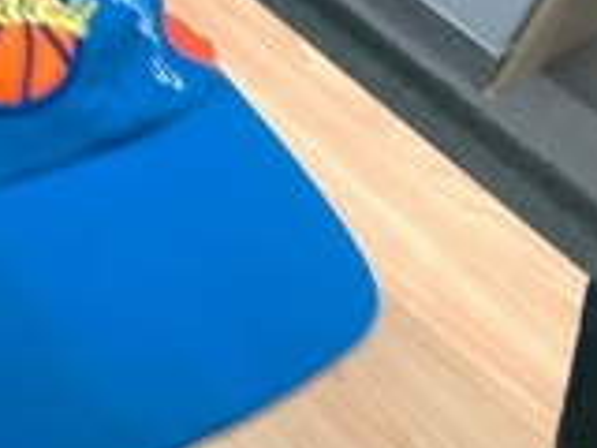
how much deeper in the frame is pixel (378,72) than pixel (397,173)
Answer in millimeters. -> 1077 mm
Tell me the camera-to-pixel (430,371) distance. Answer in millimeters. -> 470 mm
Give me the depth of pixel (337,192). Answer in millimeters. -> 539 mm
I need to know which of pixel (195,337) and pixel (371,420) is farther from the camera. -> pixel (371,420)
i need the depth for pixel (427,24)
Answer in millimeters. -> 1689 mm
